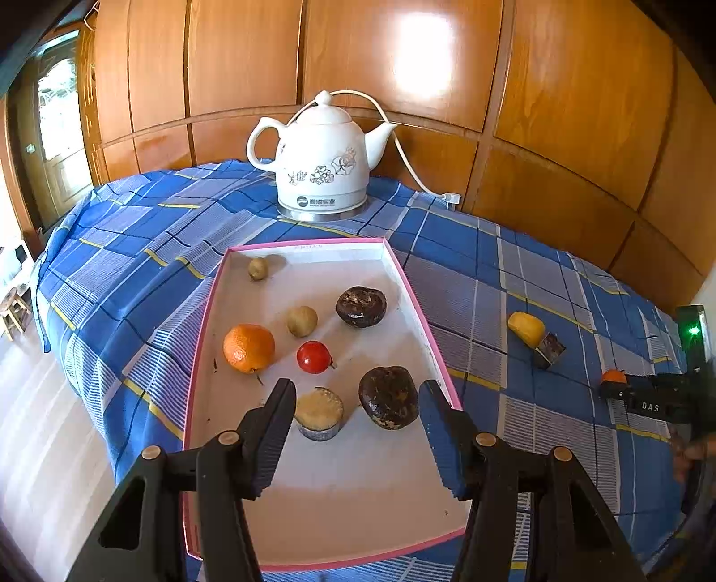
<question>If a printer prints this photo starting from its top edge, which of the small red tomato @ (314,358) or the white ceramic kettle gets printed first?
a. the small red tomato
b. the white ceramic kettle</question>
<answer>b</answer>
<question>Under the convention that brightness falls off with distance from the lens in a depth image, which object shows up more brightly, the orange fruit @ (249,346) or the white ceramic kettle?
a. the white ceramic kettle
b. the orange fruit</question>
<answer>b</answer>
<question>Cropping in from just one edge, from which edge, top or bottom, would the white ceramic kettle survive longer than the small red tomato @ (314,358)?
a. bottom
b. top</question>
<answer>a</answer>
